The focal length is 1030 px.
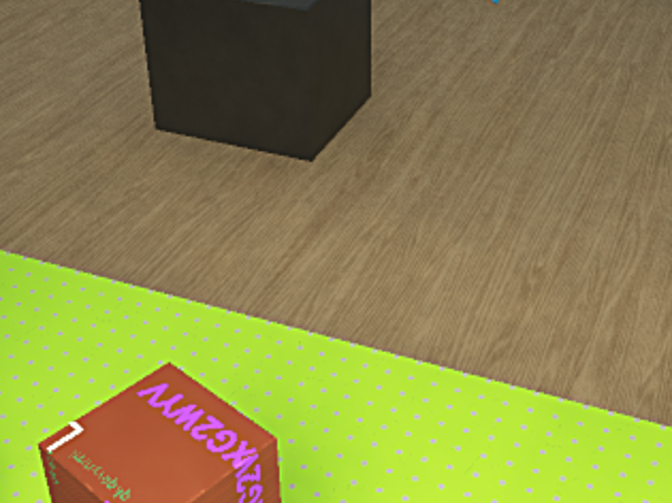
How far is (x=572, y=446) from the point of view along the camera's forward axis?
0.698 m

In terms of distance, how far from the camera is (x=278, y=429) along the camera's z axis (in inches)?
28.30

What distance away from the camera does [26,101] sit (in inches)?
100.16

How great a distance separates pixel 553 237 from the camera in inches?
79.38

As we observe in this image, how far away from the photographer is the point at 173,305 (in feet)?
2.736

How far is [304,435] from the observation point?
713mm

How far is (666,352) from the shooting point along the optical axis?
173.0 cm
